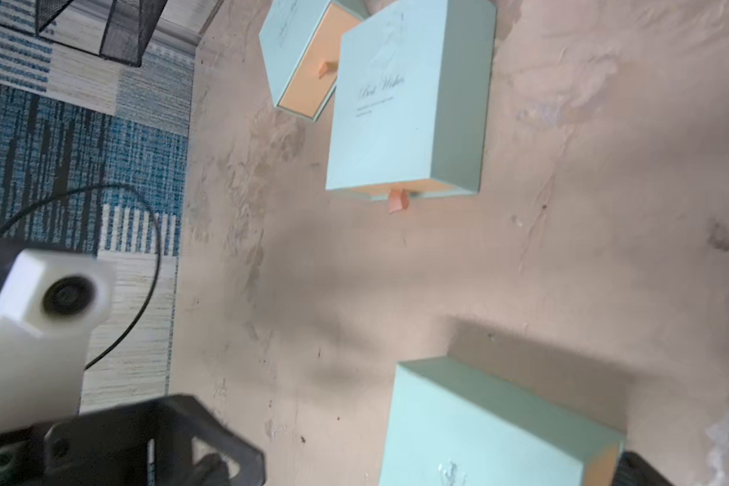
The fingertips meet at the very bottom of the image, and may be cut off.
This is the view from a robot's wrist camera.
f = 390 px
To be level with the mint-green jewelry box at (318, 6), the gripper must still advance 257 mm.
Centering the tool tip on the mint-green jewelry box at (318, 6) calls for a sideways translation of 73 mm left.
